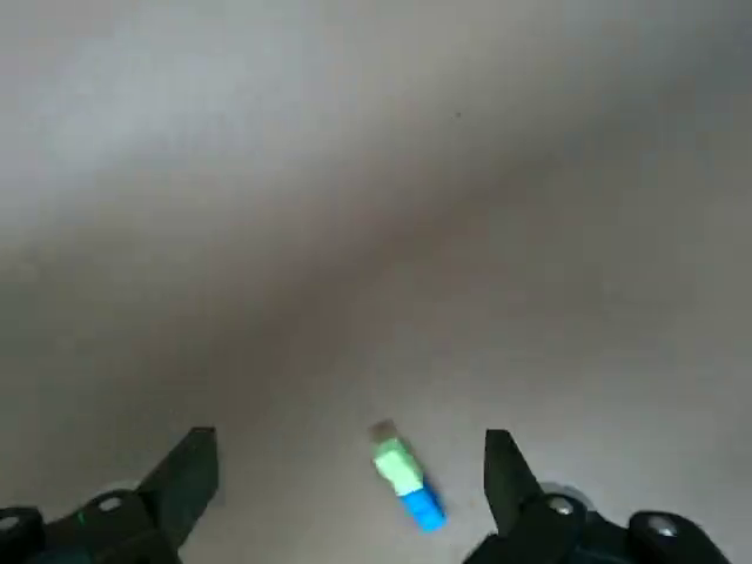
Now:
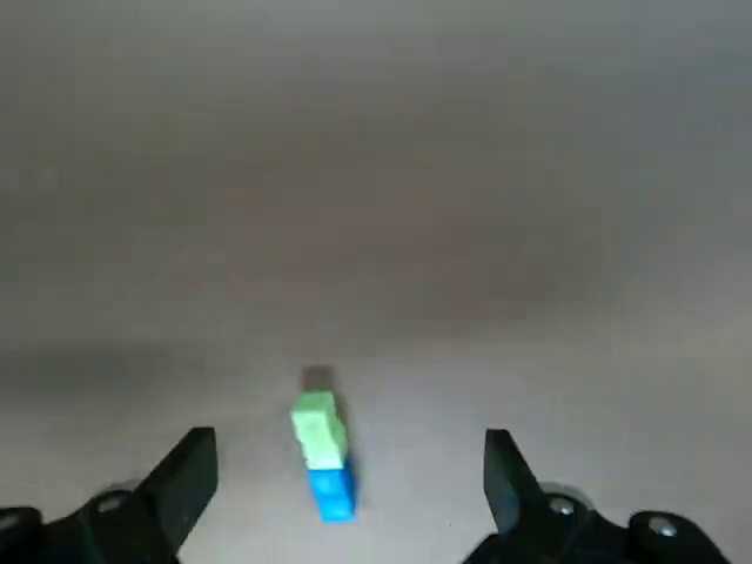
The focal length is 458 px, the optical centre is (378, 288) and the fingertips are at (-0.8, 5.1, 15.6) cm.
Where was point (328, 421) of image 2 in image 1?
[401, 457]
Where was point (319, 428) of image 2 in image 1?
[396, 464]
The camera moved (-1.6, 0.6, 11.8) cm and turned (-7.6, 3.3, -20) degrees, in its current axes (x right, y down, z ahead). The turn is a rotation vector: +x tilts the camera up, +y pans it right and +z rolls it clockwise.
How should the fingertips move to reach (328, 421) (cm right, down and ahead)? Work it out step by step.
Match in image 1: (401, 457)
Lens distortion: small
Without the rotation = (401, 457) rotated by (7.6, -3.3, 20) degrees = (328, 386)
Disparity in y = 386 − 421 = -35 px
Pixels from centre = 386 − 288 = 98 px
Depth = (focal length × move down − pixels from centre × move ahead) / disparity = (458 × 0.6 − 98 × 11.8) / (-35) = (274.8 − 1156.4) / (-35) = -881.6 / (-35) = 25.2 cm
Right of the camera = (x − centre x) × depth / focal length = (328 − 378) × 25.2 / 458 = -2.8 cm
Down from the camera = (y − centre y) × depth / focal length = (421 − 288) × 25.2 / 458 = 7.3 cm
Offset = (right, down, depth) − fingertips = (-2.8, 7.3, 25.2) − (-0.8, 5.1, 15.6) = (-2.0, 2.2, 9.6) cm
Between the fingers? no
